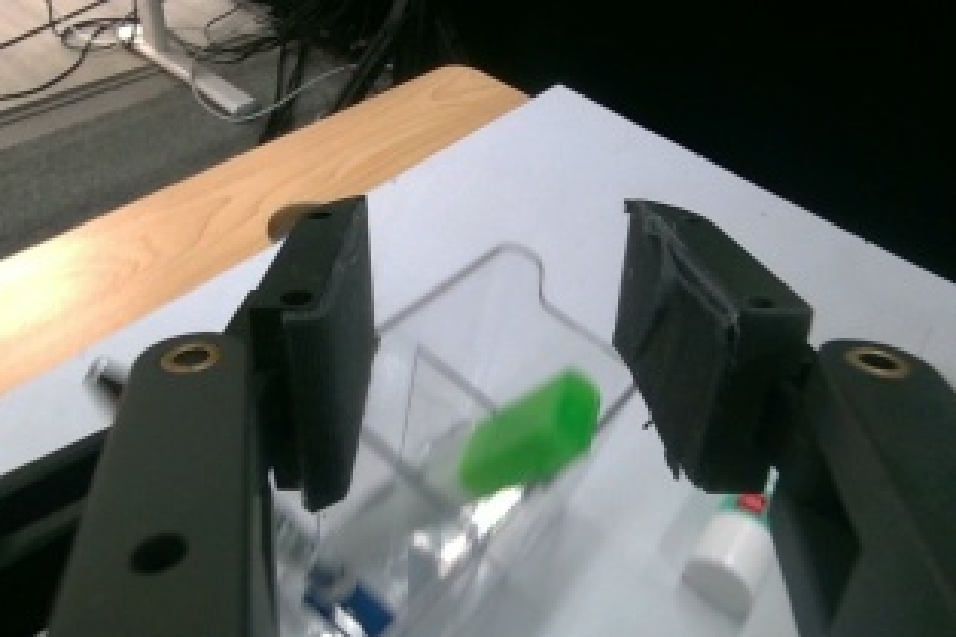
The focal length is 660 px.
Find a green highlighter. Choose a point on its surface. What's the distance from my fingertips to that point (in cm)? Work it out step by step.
Where the fingertips would meet: pixel (483, 288), depth ≈ 10.8 cm
Green highlighter: pixel (522, 446), depth ≈ 16.0 cm
Ahead = object depth − fingertip depth = 16.0 − 10.8 = 5.2 cm
Right of the fingertips ≈ 1.2 cm
Down from the fingertips ≈ 3.6 cm
Distance = √(ahead² + right² + down²) = √(5.2² + 1.2² + 3.6²) = 6.4 cm
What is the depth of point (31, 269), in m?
0.340
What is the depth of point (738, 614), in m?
0.248
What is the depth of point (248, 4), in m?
1.924
